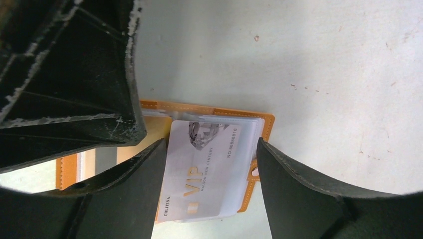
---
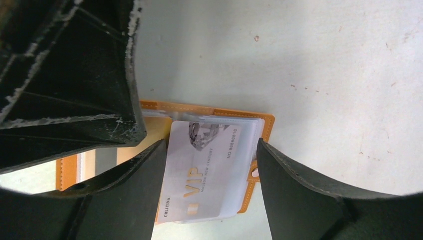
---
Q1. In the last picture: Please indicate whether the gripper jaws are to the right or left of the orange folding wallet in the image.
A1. Right

